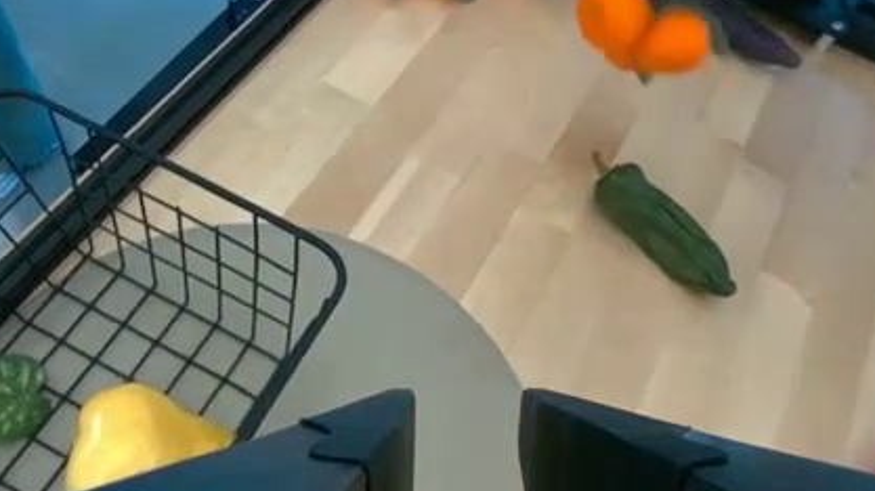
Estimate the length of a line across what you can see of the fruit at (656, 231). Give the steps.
True size ≈ 4.4 cm
Endpoints: (640, 249), (681, 206)
Size in the image = √((681 - 640)² + (249 - 206)²) = 59 px
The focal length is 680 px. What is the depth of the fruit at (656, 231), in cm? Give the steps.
Depth = focal length × true size / size in the image = 680 × 4.4 / 59 = 50.7 cm
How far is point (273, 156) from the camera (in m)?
0.515
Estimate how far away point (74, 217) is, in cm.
45.7
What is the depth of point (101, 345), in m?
0.431
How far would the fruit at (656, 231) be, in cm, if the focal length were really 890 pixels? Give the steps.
Depth = focal length × true size / size in the image = 890 × 4.4 / 59 = 66.4 cm
